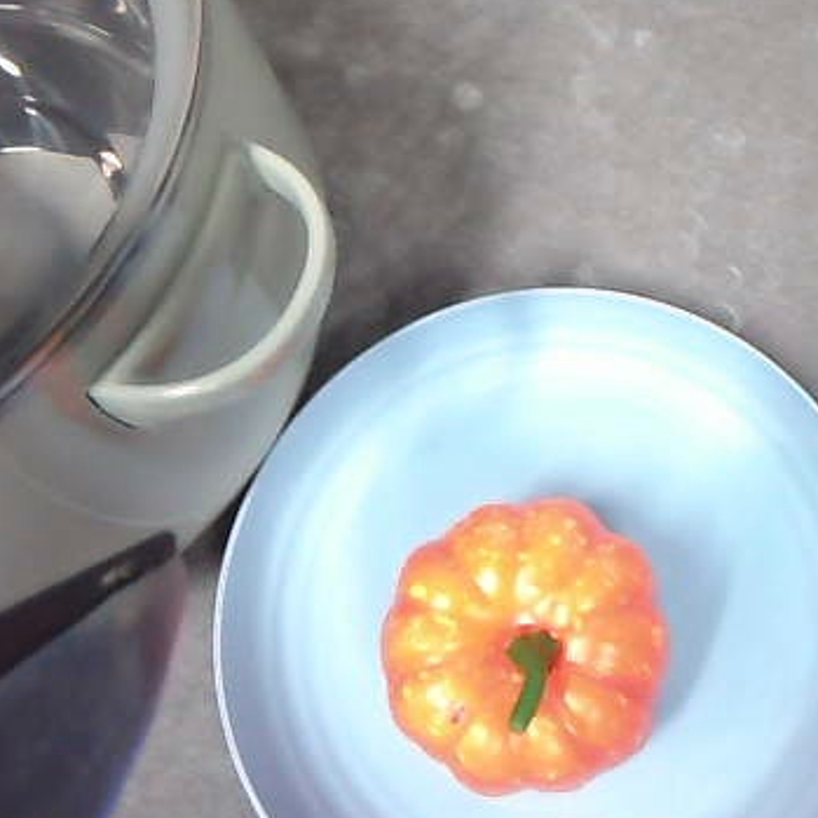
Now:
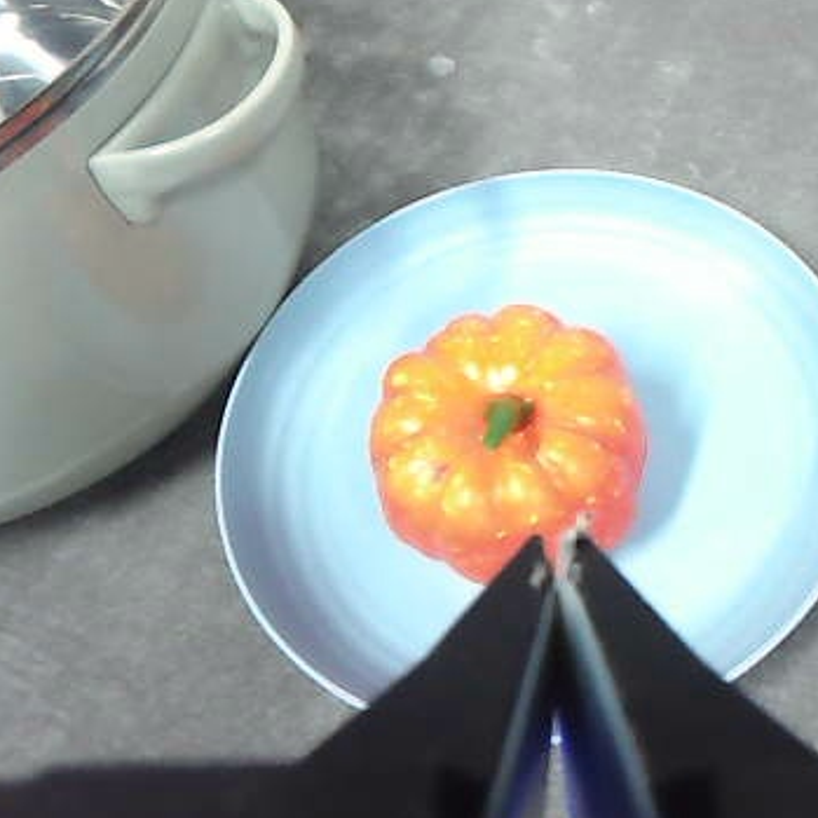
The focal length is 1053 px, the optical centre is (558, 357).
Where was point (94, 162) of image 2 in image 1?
[96, 392]
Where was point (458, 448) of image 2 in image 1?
[477, 690]
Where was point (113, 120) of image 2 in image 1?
[114, 345]
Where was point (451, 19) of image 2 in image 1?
[480, 33]
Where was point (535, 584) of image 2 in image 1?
on the gripper
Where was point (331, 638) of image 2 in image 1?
[331, 816]
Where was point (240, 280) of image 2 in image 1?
[246, 433]
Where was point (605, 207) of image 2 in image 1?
[641, 332]
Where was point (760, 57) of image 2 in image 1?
out of view
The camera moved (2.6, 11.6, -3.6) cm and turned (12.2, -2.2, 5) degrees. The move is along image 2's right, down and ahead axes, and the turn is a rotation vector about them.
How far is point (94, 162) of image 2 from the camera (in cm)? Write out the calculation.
In image 1: (96, 392)
Lens distortion: small
With the camera's turn undone = (96, 392) rotated by (-12.2, 2.2, -5) degrees = (143, 659)
Shift in y = 659 - 162 = 497 px
Pixels from centre = 659 - 357 = 302 px
Depth = (focal length × move down - pixels from centre × move ahead) / shift = (1053 × 11.6 - 302 × (-3.6)) / 497 = (12214.8 - (-1087.2)) / 497 = 13302 / 497 = 26.8 cm
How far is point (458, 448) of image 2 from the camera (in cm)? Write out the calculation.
In image 1: (477, 690)
Lens distortion: small
With the camera's turn undone = (477, 690) rotated by (-12.2, 2.2, -5) degrees = (554, 962)
Shift in y = 962 - 448 = 514 px
Pixels from centre = 962 - 357 = 605 px
Depth = (focal length × move down - pixels from centre × move ahead) / shift = (1053 × 11.6 - 605 × (-3.6)) / 514 = (12214.8 - (-2178)) / 514 = 14392.8 / 514 = 28.0 cm
